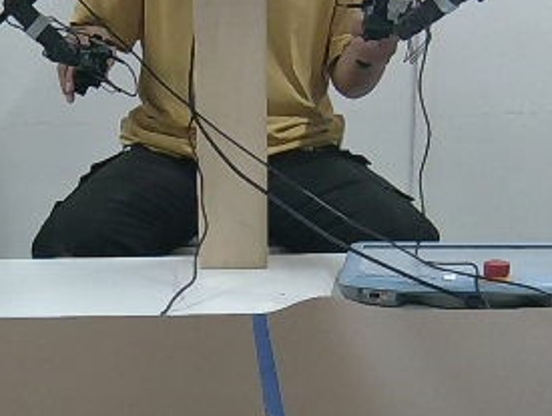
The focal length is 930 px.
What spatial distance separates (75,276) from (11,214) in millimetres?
1343

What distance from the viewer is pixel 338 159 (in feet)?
5.333

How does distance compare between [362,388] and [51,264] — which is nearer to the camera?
[362,388]

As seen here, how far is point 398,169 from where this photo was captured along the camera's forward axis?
2.586 m

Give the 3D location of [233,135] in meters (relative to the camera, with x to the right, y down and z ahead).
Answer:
(-0.056, -0.095, 1.250)

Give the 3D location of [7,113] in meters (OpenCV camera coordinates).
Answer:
(-0.709, -0.250, 2.445)

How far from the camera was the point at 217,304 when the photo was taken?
108.4 cm

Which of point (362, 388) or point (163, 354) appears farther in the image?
point (163, 354)

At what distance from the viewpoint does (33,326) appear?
2.095ft

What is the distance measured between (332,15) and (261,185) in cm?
55.5

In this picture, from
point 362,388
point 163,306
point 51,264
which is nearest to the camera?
point 362,388

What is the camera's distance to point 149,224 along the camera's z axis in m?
1.477

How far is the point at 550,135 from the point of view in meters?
2.607

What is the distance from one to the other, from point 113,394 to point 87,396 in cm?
1.4

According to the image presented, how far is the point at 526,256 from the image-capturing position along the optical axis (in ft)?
3.866

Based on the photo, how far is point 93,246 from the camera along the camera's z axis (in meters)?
1.411

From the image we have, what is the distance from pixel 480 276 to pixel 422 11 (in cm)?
43.3

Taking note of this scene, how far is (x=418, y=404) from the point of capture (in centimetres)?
49.6

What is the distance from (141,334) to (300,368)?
0.410 ft

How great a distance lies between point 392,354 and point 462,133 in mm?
2074

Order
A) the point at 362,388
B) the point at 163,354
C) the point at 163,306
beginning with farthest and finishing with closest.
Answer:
the point at 163,306 → the point at 163,354 → the point at 362,388

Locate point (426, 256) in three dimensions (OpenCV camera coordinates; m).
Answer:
(0.187, 0.061, 1.190)
